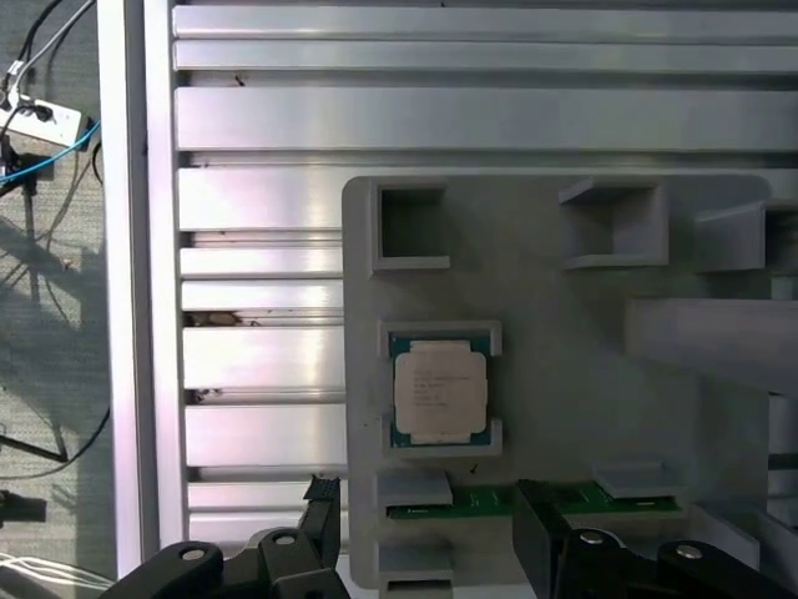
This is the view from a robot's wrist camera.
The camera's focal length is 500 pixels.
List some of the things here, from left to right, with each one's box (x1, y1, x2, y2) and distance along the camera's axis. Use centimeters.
- white power strip: [0, 100, 87, 146]; 101.3 cm
- gray plastic tray: [343, 176, 769, 589]; 24.7 cm
- green RAM module: [387, 482, 681, 520]; 23.5 cm

